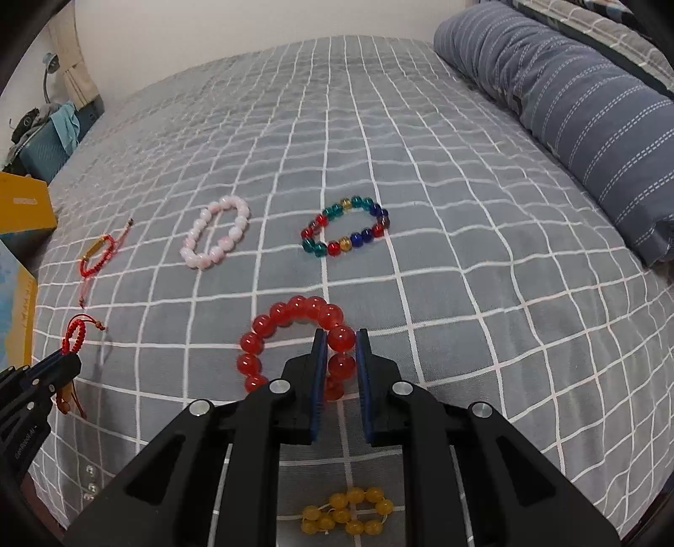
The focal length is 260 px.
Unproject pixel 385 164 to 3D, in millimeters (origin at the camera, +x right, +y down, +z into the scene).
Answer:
(44, -118, 259)

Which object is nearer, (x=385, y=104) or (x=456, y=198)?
(x=456, y=198)

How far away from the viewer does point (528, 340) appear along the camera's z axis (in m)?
0.14

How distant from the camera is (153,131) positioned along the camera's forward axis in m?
0.44

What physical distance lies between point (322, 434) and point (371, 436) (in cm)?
7.7

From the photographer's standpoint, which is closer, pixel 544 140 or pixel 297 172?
pixel 297 172

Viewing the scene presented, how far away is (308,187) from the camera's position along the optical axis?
0.24m

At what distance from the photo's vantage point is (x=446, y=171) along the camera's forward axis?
0.25m

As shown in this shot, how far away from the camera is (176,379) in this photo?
0.446 feet

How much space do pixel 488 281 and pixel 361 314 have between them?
95 millimetres

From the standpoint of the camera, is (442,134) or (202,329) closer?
(202,329)

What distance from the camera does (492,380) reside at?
13.1 centimetres

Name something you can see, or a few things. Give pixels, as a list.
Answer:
- yellow bead bracelet (347, 511)
- multicoloured glass bead bracelet (346, 227)
- striped blue pillow (590, 105)
- red bead bracelet (294, 316)

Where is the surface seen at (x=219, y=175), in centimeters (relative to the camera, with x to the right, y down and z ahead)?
(-14.9, -11.8, 26.8)

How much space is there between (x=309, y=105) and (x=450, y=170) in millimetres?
297

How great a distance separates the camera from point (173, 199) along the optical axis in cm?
24.9

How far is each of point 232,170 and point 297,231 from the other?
14.9cm

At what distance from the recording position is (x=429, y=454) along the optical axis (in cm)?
4.7
